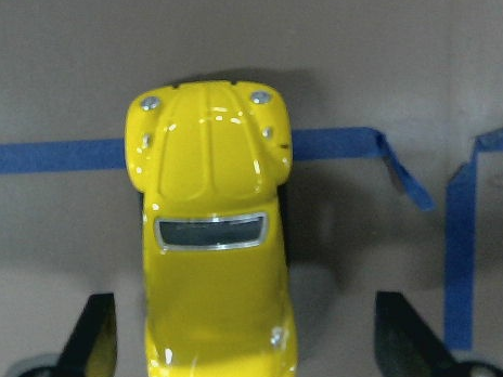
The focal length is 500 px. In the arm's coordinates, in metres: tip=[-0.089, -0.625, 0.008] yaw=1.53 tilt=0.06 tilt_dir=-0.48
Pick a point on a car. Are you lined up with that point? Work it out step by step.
Car: pixel (208, 143)
Spot straight below the gripper: (248, 306)
Gap right in the image ≈ -0.011 m
Gap up in the image ≈ 0.055 m
Image right, in the arm's axes = (cos(yaw), sin(yaw)) = (cos(1.53), sin(1.53)) = (0.041, 0.999)
Image up, in the arm's axes = (-sin(yaw), cos(yaw)) = (-0.999, 0.041)
Move = gap right × image right + gap up × image up = -0.011 × (0.041, 0.999) + 0.055 × (-0.999, 0.041) = (-0.055, -0.009) m
Goal = tip + move = (-0.089, -0.625) + (-0.055, -0.009) = (-0.144, -0.634) m
Distance to move = √((-0.055)² + (-0.009)²) = 0.056 m
Lined up (within 0.02 m)? 0.056 ≥ 0.02, so no
